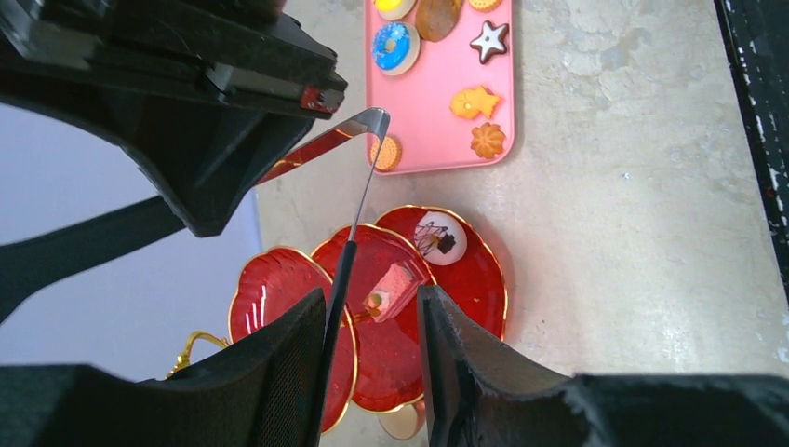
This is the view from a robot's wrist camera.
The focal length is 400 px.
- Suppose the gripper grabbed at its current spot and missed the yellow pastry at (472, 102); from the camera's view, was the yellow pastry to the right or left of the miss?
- right
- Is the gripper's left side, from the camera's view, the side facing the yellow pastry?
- no
